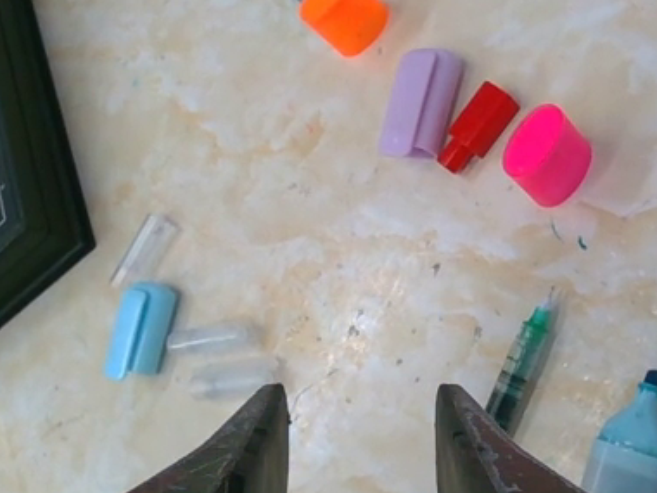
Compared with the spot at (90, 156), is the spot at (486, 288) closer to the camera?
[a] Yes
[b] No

a

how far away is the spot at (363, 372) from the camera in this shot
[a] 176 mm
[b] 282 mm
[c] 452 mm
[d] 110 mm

b

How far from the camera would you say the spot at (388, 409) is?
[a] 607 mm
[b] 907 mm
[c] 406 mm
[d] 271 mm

d

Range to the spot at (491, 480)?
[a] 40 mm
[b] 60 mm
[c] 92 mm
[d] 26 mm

c

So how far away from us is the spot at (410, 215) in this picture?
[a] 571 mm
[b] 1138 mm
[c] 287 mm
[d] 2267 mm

c

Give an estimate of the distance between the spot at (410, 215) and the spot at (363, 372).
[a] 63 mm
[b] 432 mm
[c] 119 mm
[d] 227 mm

a

